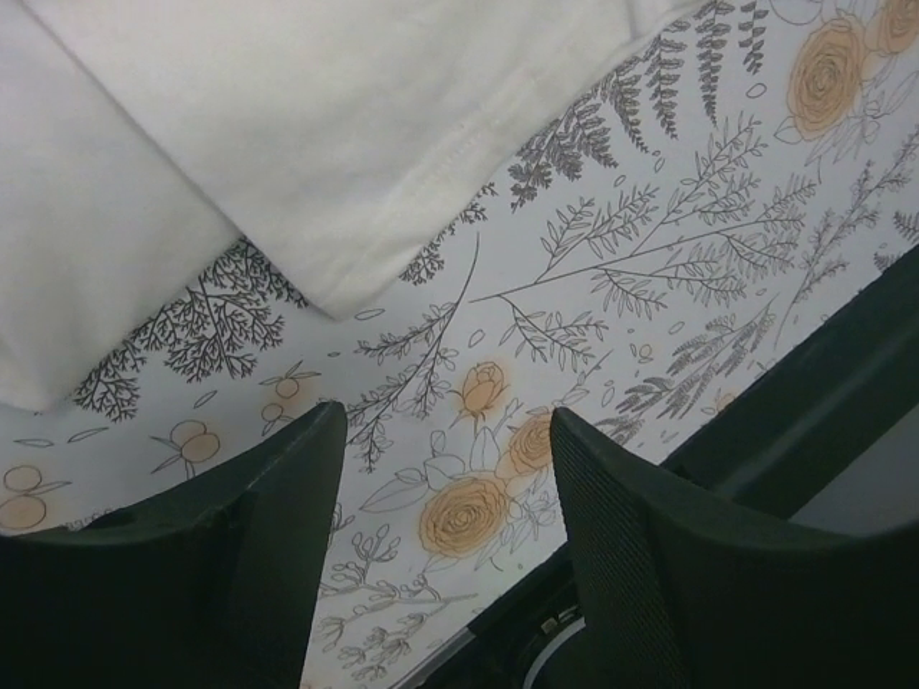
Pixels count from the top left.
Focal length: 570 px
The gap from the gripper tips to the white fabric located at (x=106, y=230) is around 9 centimeters.
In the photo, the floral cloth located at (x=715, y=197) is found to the right of the gripper.
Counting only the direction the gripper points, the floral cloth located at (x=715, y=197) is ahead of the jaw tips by 10 centimeters.
